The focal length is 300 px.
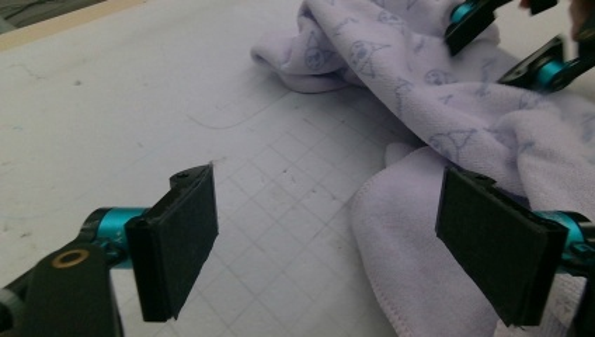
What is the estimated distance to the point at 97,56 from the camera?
28.7cm

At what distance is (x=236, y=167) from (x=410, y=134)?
0.14 m

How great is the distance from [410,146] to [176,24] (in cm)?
27.6

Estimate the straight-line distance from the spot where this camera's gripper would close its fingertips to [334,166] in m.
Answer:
0.11

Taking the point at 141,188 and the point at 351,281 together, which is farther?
the point at 141,188

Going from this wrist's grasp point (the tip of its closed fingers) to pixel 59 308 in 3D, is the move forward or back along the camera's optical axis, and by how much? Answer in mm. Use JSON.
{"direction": "back", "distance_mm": 63}

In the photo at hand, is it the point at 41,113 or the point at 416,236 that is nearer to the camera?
the point at 416,236

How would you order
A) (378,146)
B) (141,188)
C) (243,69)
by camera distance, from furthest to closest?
(243,69) → (378,146) → (141,188)

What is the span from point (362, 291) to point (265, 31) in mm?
277

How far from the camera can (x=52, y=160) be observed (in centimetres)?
21.0

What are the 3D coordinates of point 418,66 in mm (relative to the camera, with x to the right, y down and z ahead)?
(94, -77, 231)

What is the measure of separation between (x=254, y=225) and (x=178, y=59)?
0.633ft

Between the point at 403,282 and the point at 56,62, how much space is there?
1.125 feet

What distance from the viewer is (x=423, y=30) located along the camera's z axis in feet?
0.85

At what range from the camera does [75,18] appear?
1.080 feet

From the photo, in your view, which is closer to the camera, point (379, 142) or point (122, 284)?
point (122, 284)

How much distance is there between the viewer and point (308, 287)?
165 millimetres

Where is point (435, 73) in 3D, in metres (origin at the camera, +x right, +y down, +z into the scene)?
(0.108, -0.073, 0.235)

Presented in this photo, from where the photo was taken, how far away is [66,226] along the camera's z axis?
0.593ft

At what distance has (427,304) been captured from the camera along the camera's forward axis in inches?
6.16

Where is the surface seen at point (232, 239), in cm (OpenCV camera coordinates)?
(-3.8, 4.3, 18.0)

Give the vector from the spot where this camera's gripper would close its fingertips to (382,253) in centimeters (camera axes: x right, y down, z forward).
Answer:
(3.8, 4.1, 5.8)

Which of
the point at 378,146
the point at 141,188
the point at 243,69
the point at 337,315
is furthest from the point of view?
the point at 243,69

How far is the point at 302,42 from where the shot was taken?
9.51 inches

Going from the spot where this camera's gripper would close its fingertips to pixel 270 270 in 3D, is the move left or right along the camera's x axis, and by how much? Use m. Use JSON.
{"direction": "left", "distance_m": 0.025}

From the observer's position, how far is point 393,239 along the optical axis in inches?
6.85
